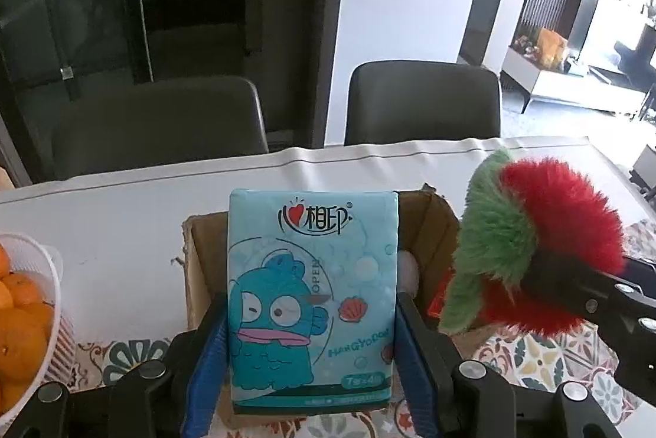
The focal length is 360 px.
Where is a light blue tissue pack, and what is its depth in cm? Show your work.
Position in the image: (310, 259)
Opposite edges: (228, 301), (394, 304)
Apparent span = √((394 - 228)² + (304 - 301)²) = 166 px
True span ≈ 4.9 cm
Distance from the camera = focal length · true span / apparent span = 360 · 4.9 / 166 = 10.6 cm
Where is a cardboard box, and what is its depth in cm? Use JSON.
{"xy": [428, 224], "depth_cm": 35.5}
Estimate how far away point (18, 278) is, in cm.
33.7
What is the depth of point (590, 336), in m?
0.39
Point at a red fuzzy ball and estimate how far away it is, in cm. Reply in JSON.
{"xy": [573, 219], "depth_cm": 10.8}
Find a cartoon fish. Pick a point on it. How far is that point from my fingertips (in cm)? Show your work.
Where the fingertips would meet: at (310, 304), depth ≈ 13.1 cm
Cartoon fish: at (274, 315), depth ≈ 10.1 cm
Forward = object depth - fingertip depth = 10.1 - 13.1 = -3.0 cm
Right of the fingertips ≈ -1.0 cm
Down from the fingertips ≈ -0.4 cm
Total distance = √(forward² + right² + down²) = √((-3.0)² + (-1.0)² + (-0.4)²) = 3.2 cm
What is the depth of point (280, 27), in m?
1.44
